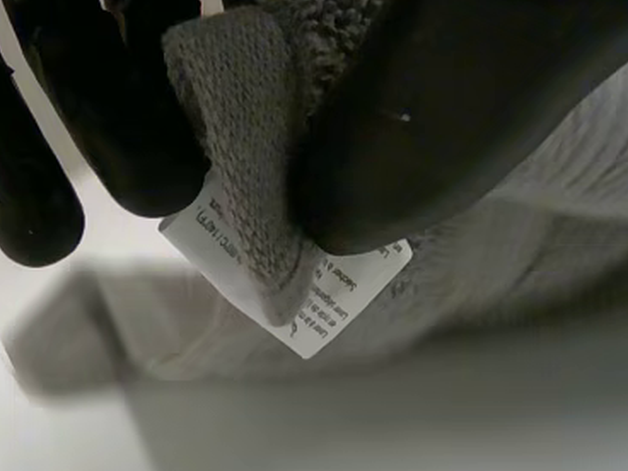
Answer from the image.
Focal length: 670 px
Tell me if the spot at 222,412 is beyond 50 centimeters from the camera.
No

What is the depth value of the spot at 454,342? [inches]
11.0 inches, roughly.

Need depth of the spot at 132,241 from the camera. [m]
0.463 meters.

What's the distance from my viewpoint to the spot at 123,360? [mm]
Roughly 334 millimeters.

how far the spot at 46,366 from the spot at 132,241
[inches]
Looks like 5.2 inches.

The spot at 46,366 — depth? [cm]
It's about 34.9 centimeters away.

